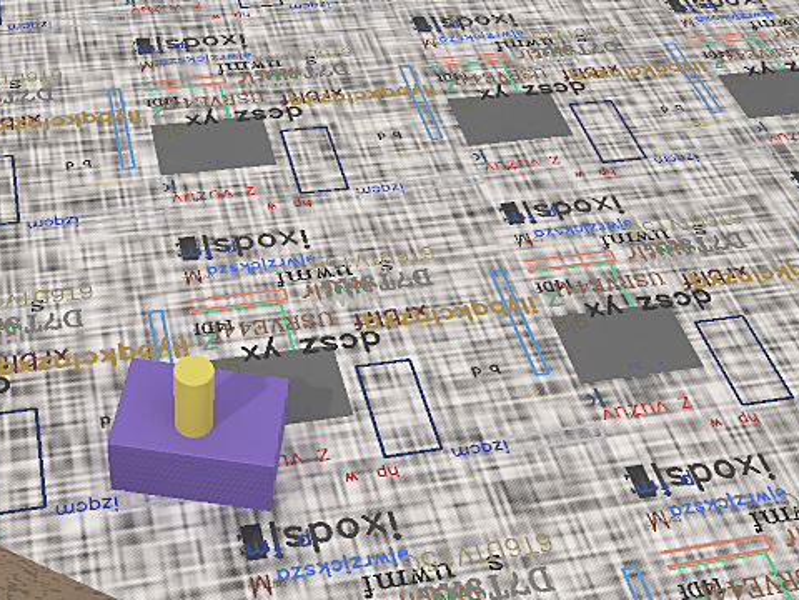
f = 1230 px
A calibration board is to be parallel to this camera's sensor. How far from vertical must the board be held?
46 deg.
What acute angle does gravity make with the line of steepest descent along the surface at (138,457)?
0 deg.
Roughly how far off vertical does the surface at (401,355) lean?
90 deg.
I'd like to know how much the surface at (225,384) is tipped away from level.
0 deg.
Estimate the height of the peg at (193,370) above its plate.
3 cm.
